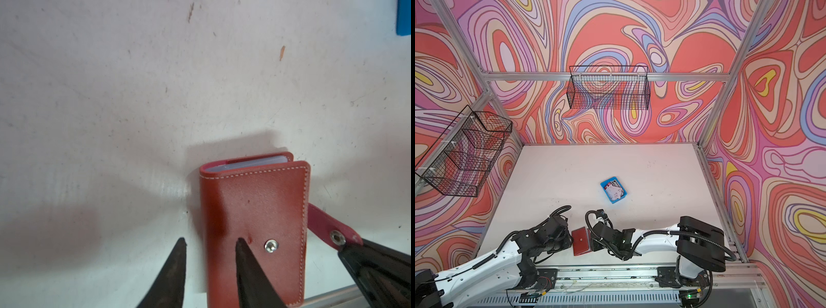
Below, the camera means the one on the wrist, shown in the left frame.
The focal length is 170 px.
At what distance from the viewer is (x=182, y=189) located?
0.375 ft

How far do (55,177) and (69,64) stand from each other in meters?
0.05

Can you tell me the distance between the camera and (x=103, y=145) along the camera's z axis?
0.09 metres

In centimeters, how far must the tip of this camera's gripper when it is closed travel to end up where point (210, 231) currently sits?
1.2

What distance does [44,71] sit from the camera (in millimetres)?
80

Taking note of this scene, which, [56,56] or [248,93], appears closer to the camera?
[56,56]

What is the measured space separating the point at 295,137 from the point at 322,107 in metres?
0.04

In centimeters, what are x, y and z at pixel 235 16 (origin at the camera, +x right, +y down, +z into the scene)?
(1.9, -7.8, 10.3)

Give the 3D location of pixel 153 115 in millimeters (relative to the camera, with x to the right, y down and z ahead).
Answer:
(-29, -20, 99)

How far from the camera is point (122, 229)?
10.6 centimetres

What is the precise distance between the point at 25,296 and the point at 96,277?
0.104 ft

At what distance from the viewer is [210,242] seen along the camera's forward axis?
107 millimetres

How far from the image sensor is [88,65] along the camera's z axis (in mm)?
85

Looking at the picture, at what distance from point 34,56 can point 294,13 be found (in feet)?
0.50

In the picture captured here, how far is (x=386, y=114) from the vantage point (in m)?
0.18

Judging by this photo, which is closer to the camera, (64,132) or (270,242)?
(64,132)

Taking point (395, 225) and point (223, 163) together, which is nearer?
point (223, 163)

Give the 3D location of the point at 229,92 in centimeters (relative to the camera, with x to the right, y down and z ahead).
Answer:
(1.6, -3.8, 11.1)

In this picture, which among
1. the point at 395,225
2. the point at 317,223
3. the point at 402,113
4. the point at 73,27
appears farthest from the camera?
the point at 395,225

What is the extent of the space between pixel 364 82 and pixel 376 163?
0.09 m

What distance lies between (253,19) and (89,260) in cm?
16.9

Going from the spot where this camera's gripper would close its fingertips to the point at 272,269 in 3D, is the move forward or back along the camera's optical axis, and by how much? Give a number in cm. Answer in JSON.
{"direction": "forward", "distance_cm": 2.1}

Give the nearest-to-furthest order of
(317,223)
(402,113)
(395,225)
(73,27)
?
(73,27) < (317,223) < (402,113) < (395,225)

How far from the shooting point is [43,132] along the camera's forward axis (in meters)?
0.08

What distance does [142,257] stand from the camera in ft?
0.37

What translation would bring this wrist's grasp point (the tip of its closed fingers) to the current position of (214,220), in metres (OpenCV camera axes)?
(0.003, -0.012, 0.008)

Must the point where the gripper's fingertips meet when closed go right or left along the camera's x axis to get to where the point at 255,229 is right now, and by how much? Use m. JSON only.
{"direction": "right", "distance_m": 0.029}
